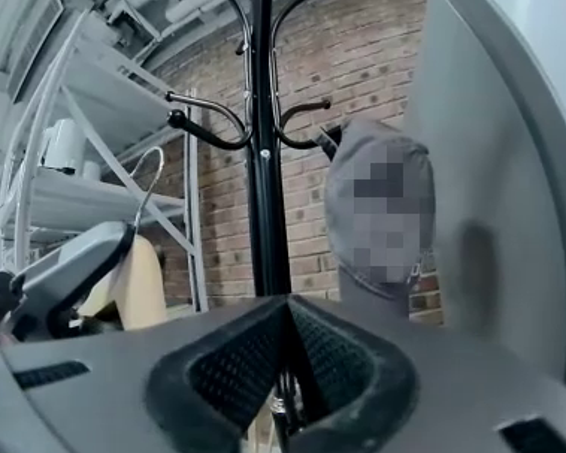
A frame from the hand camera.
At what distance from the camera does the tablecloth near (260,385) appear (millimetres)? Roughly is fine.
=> not in this picture
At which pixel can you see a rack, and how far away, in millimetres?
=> (268,138), 292 millimetres
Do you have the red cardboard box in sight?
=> no
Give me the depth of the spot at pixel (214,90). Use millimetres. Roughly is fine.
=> about 1001 millimetres
